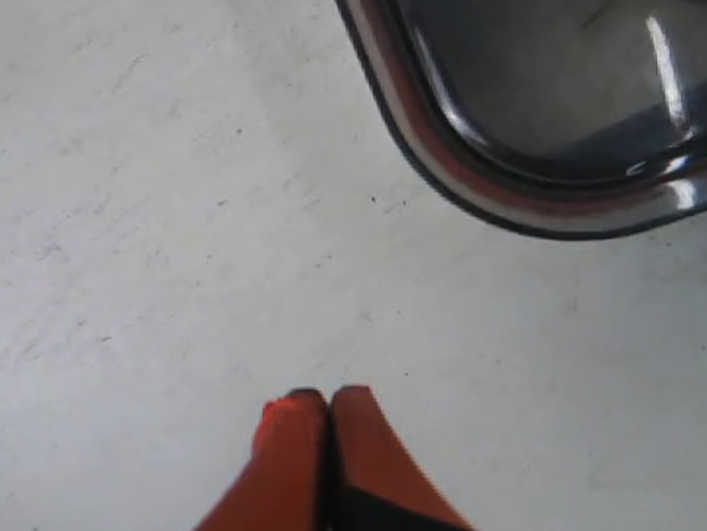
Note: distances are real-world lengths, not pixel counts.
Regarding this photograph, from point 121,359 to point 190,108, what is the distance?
8.6 cm

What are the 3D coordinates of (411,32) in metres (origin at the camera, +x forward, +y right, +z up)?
(0.223, 0.018, 0.072)

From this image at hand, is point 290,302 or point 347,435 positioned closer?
point 347,435

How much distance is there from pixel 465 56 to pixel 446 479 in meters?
0.133

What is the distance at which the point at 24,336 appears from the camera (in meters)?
0.237

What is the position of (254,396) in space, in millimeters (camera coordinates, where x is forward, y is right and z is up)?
(234, -32, -43)

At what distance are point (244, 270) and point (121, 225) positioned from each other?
43 millimetres

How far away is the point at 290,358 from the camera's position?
0.762 feet

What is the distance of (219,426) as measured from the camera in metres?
0.235

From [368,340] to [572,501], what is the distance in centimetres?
8.0

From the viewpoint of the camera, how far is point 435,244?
228mm

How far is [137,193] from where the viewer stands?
0.233m

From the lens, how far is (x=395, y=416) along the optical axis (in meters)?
0.231

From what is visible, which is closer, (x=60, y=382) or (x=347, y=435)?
(x=347, y=435)

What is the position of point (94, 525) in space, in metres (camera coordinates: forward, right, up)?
(0.239, -0.087, -0.087)

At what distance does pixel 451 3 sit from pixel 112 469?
18.5cm

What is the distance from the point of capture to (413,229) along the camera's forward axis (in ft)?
0.748

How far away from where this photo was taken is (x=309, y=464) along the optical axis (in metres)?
0.091

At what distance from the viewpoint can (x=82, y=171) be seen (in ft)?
0.766

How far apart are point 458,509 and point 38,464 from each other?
13.9 centimetres

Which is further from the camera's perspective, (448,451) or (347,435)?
(448,451)
